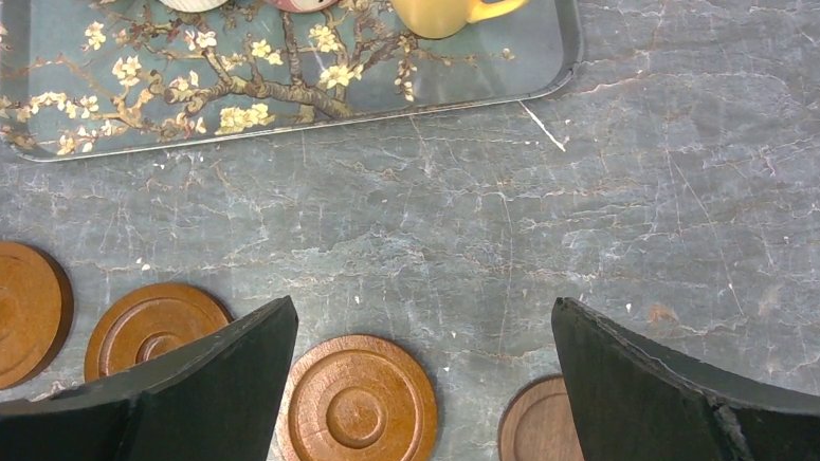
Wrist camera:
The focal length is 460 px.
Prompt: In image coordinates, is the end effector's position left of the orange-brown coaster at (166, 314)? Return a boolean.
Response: false

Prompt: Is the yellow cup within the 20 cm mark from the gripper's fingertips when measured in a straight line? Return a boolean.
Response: false

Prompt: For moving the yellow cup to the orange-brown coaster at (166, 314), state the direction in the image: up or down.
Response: down

